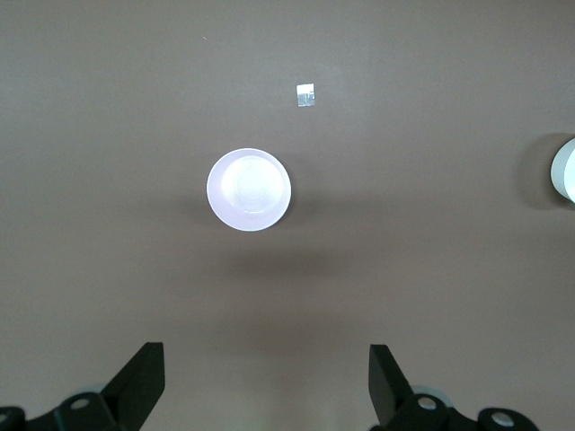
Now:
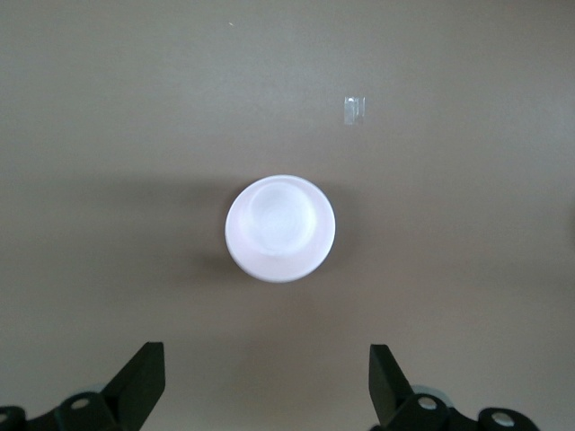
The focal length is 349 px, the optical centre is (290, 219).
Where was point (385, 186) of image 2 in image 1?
[337, 155]
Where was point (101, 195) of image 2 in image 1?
[121, 171]
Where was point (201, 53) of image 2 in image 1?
[184, 61]
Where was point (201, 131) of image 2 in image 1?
[189, 119]
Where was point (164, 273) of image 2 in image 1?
[169, 230]
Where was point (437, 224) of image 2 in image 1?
[387, 185]
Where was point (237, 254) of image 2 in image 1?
[218, 211]
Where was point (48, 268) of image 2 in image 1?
[88, 227]
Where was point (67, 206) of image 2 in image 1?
[99, 180]
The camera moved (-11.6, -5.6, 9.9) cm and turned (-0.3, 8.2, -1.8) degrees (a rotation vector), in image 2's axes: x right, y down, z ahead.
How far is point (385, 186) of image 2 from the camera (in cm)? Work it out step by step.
Same point in image 1: (337, 155)
Lens distortion: small
Corrected for the turn = (337, 155) rotated by (0.3, -8.2, 1.8) degrees = (289, 154)
Parallax in x = 289 - 385 = -96 px
Pixels from centre = 289 - 290 = -1 px
Depth = (focal length * move right - pixels from centre * move ahead) / parallax = (349 * (-11.6) - (-1) * 9.9) / (-96) = (-4048.4 - (-9.9)) / (-96) = -4038.5 / (-96) = 42.1 cm
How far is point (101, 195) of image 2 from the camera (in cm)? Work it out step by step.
Same point in image 1: (121, 171)
Lens distortion: small
Corrected for the turn = (121, 171) rotated by (0.3, -8.2, 1.8) degrees = (56, 158)
Parallax in x = 56 - 101 = -45 px
Pixels from centre = 56 - 290 = -234 px
Depth = (focal length * move right - pixels from centre * move ahead) / parallax = (349 * (-11.6) - (-234) * 9.9) / (-45) = (-4048.4 - (-2316.6)) / (-45) = -1731.8 / (-45) = 38.5 cm
